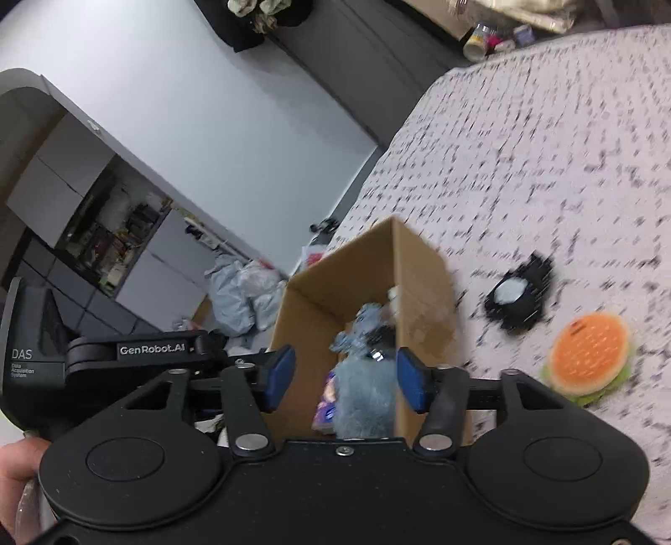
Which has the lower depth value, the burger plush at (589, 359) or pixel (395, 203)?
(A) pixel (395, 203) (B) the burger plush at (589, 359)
(B) the burger plush at (589, 359)
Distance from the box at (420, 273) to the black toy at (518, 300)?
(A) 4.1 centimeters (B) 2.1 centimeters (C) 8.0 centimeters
(C) 8.0 centimeters
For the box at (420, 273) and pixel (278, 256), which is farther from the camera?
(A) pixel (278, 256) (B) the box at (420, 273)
(A) pixel (278, 256)
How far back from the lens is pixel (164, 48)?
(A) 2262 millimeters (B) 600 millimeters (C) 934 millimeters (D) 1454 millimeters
(C) 934 millimeters
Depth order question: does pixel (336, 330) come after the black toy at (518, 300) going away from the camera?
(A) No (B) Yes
(B) Yes
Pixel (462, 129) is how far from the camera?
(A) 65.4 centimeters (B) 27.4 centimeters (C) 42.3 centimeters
(C) 42.3 centimeters
